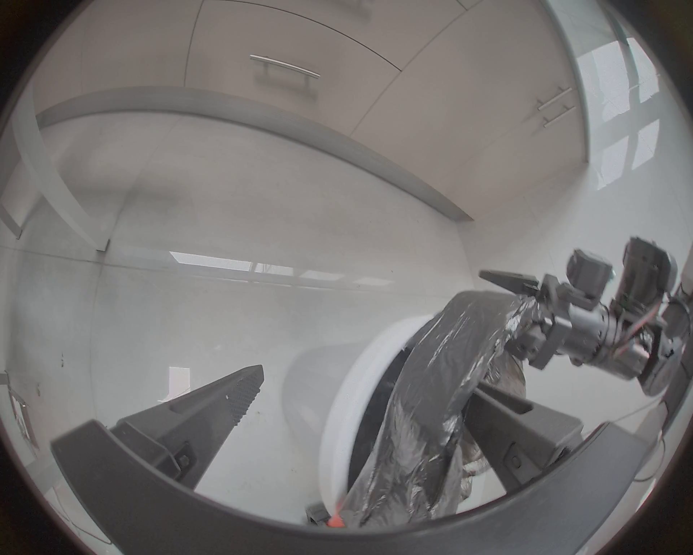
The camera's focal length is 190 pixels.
Can you tell if the point at 240,239 is closer to the camera than the point at 341,336? Answer: yes
Can you tell if the point at 216,163 is closer to the camera than the point at 388,261? Answer: yes
Can you tell if the point at 491,170 is closer to the camera than the point at 381,139? Answer: no
